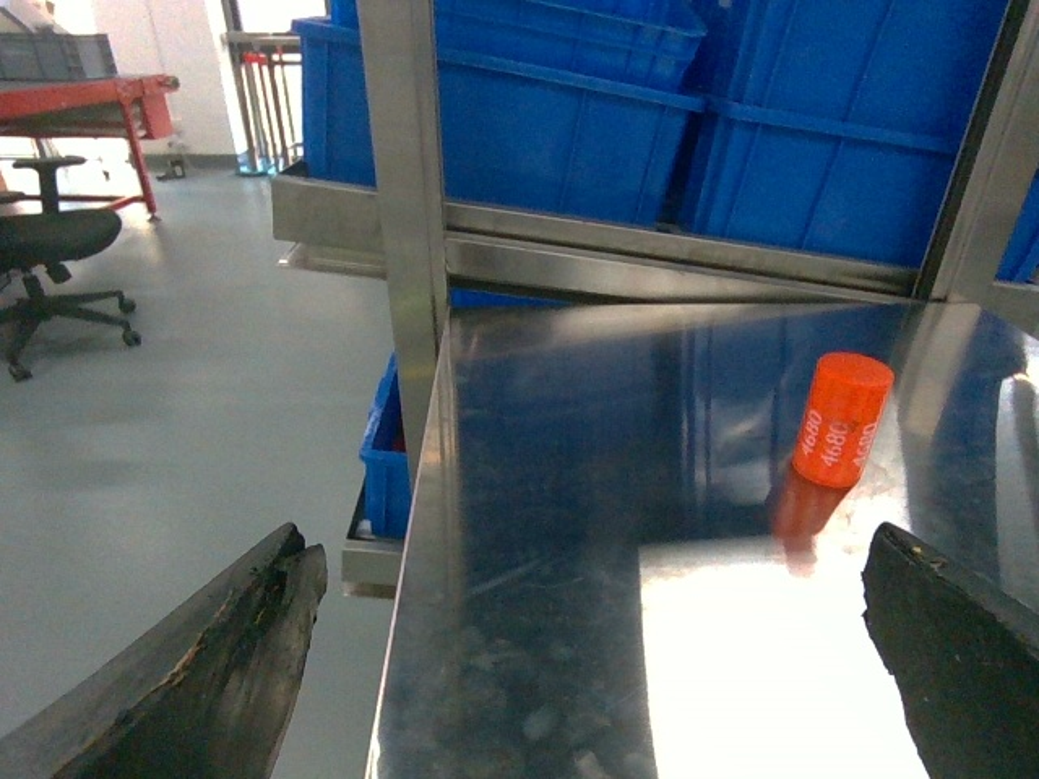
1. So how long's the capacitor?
approximately 94 mm
